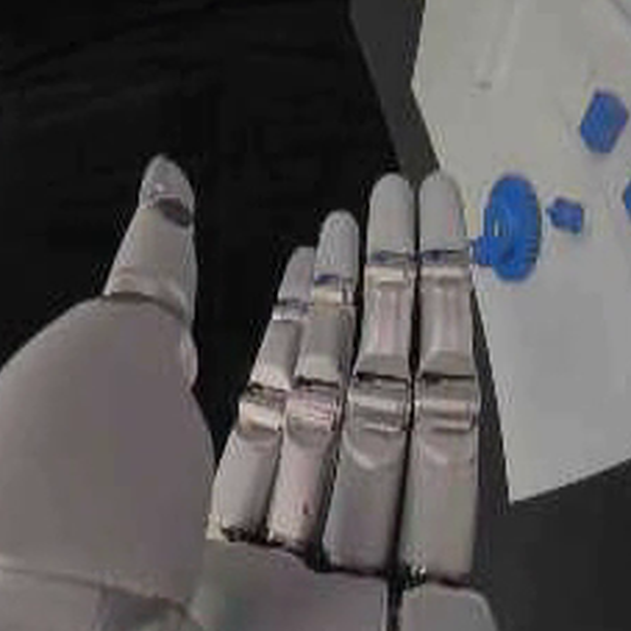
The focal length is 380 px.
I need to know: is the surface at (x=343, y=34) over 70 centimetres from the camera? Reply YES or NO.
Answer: YES
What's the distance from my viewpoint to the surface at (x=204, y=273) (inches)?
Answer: Maybe 31.9 inches.
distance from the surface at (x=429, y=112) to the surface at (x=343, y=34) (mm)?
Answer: Around 895 millimetres.
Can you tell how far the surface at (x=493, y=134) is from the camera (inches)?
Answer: It's about 10.9 inches away.
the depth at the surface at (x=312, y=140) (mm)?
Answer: I'd say 939 millimetres.
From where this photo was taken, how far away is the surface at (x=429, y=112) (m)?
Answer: Depth: 0.375 metres.
